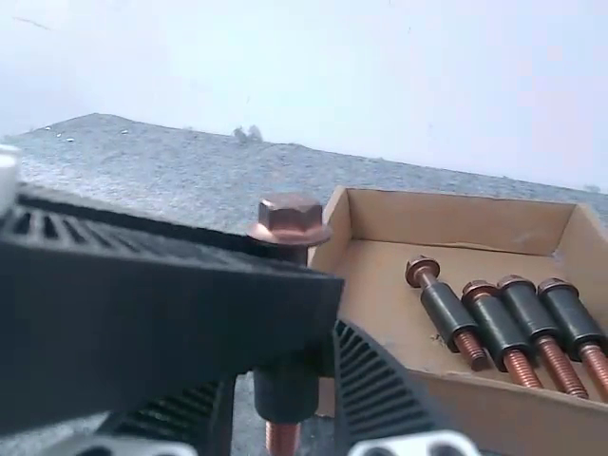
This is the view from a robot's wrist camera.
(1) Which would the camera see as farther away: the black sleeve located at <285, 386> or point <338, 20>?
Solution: point <338, 20>
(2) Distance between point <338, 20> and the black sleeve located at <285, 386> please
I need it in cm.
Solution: 38.2 cm
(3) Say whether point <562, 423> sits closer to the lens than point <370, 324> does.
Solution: yep
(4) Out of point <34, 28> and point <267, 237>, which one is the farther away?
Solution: point <34, 28>
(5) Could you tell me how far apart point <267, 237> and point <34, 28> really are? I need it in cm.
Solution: 70.5 cm
